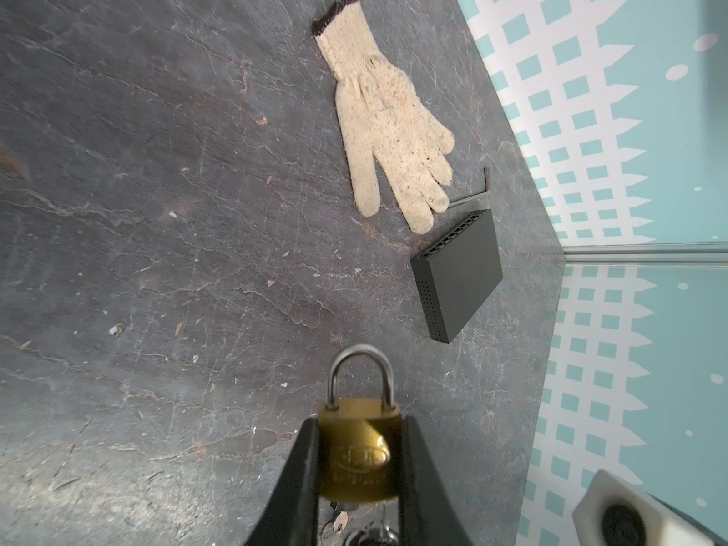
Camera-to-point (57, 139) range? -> 147 mm
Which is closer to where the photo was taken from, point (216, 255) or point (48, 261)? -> point (48, 261)
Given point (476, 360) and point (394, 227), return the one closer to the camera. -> point (394, 227)
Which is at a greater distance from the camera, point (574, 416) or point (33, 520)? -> point (574, 416)
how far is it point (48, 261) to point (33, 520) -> 119 mm
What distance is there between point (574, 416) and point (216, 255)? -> 749 mm
